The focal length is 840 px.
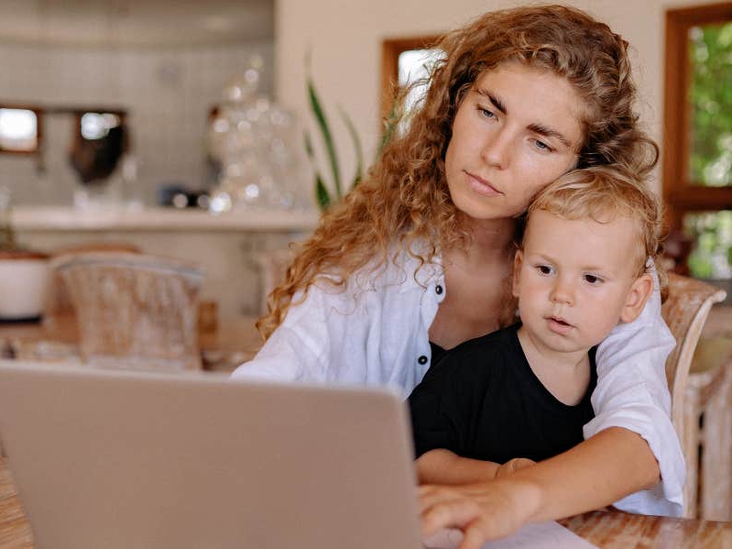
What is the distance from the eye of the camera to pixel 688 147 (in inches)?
163

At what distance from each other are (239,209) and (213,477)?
14.7 feet

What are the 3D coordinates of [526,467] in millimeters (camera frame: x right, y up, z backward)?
(157, -189, -818)

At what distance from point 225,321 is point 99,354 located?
95 cm

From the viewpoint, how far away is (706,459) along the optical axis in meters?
2.27

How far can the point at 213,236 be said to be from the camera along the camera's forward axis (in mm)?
4980

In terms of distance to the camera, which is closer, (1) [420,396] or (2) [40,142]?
(1) [420,396]

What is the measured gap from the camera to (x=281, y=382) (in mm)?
498

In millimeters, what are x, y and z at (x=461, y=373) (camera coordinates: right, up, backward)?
(119, -123, -1046)

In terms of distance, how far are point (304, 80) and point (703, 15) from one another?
94.6 inches

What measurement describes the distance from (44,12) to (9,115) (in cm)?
152

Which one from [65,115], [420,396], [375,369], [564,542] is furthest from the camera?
[65,115]

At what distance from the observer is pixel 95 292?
2381 mm

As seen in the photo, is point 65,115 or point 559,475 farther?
point 65,115

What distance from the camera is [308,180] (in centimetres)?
546

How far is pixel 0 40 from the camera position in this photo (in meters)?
8.10

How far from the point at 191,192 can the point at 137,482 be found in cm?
709

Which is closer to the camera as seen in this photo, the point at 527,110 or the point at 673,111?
the point at 527,110

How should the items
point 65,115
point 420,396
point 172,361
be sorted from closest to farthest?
point 420,396, point 172,361, point 65,115

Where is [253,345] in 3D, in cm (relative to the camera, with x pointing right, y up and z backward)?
(-35, -22, -263)

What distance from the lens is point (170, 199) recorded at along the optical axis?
7506 mm

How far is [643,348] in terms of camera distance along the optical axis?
102 centimetres

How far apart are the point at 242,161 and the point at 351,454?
4.86 metres
